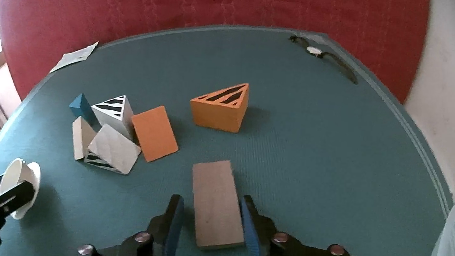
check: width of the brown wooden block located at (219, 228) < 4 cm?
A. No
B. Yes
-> B.
